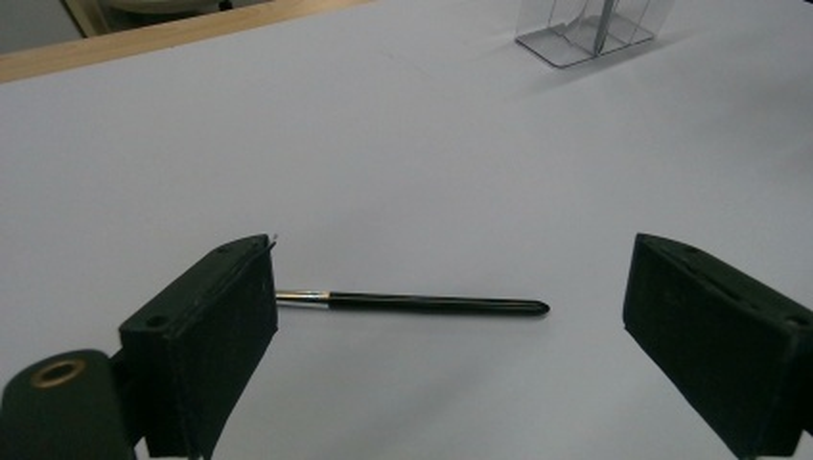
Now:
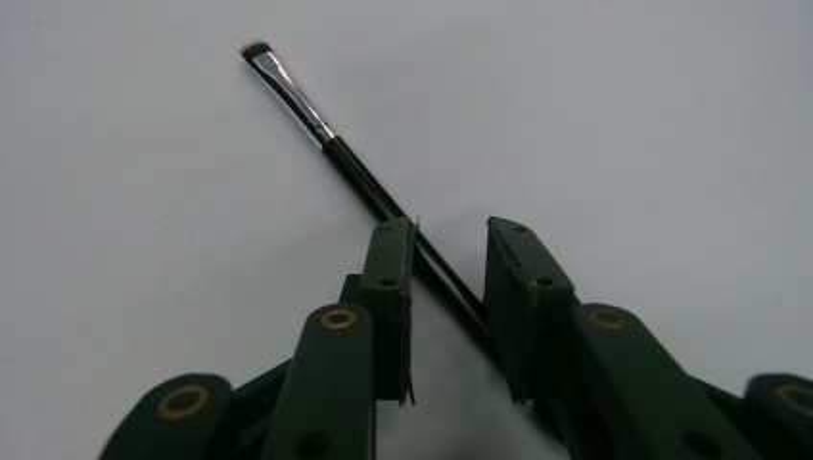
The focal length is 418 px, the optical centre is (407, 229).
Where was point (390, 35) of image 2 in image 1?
[371, 207]
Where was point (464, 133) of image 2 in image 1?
[424, 260]
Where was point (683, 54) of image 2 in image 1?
[545, 201]
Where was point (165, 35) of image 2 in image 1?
[228, 219]
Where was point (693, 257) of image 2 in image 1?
[568, 317]
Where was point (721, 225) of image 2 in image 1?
[582, 296]
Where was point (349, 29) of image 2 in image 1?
[345, 205]
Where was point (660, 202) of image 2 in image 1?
[545, 287]
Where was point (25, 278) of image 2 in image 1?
hidden
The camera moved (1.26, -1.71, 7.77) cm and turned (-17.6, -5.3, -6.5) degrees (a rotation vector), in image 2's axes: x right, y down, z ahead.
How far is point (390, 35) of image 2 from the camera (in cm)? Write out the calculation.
In image 1: (371, 207)
Lens distortion: small
With the camera's turn undone = (371, 207) rotated by (17.6, 5.3, 6.5) degrees = (419, 70)
Parallax in y = 70 - 35 = 35 px
Pixels from centre = 70 - 229 = -159 px
Depth = (focal length × move down - pixels from centre × move ahead) / parallax = (418 × (-1.71) - (-159) × 7.77) / 35 = (-714.78 - (-1235.43)) / 35 = 520.65 / 35 = 14.9 cm
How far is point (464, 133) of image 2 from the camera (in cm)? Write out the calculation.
In image 1: (424, 260)
Lens distortion: small
With the camera's turn undone = (424, 260) rotated by (17.6, 5.3, 6.5) degrees = (468, 134)
Parallax in x = 468 - 464 = 4 px, too small to triangulate
Depth ≈ 13.1 cm
